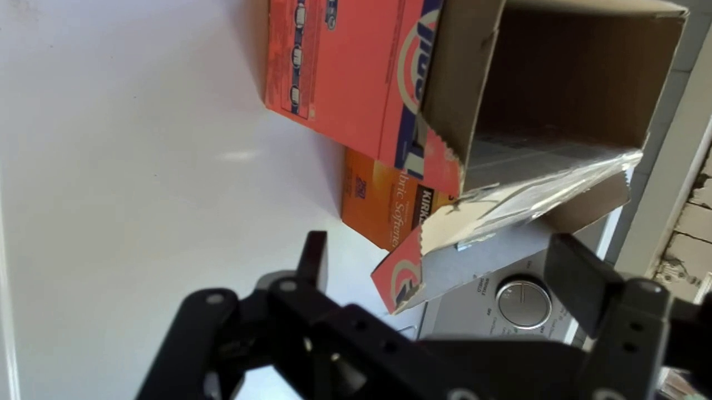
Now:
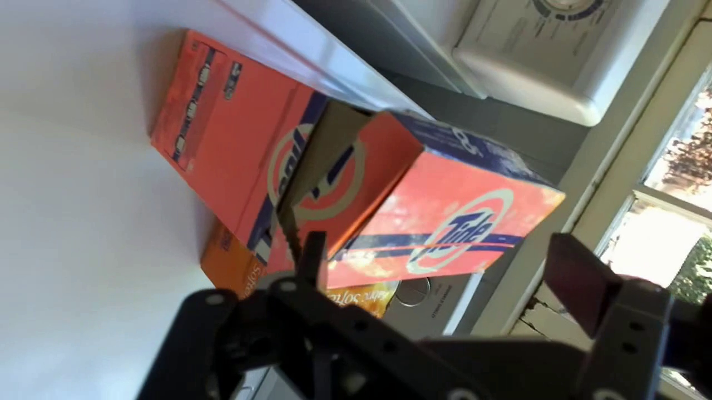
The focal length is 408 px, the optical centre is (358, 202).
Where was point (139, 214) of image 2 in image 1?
[275, 179]
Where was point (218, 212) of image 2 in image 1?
[353, 143]
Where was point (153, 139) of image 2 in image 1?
[267, 102]
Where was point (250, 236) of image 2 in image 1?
[396, 154]
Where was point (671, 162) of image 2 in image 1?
out of view
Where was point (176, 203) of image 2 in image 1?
[303, 161]
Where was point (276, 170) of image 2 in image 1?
[407, 76]
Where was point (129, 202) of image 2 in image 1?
[264, 169]
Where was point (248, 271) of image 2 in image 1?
[388, 208]
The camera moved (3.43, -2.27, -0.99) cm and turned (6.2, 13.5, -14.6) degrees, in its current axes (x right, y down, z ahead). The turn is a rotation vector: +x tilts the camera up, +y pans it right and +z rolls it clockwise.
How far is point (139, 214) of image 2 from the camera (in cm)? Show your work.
In image 1: (275, 179)
Lens distortion: small
Without the rotation = (275, 179) rotated by (-6.2, -13.5, 14.6) degrees = (173, 188)
Shift in x = 173 − 139 = 34 px
Pixels from centre = 173 − 358 = -185 px
Depth = (focal length × move right − pixels from centre × move ahead) / shift = (408 × 3.43 − (-185) × (-0.99)) / 34 = (1399.44 − 183.15) / 34 = 1216.29 / 34 = 35.8 cm
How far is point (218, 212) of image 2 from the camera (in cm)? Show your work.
In image 1: (353, 143)
Lens distortion: small
Without the rotation = (353, 143) rotated by (-6.2, -13.5, 14.6) degrees = (266, 175)
Shift in x = 266 − 218 = 48 px
Pixels from centre = 266 − 358 = -92 px
Depth = (focal length × move right − pixels from centre × move ahead) / shift = (408 × 3.43 − (-92) × (-0.99)) / 48 = (1399.44 − 91.08) / 48 = 1308.36 / 48 = 27.3 cm
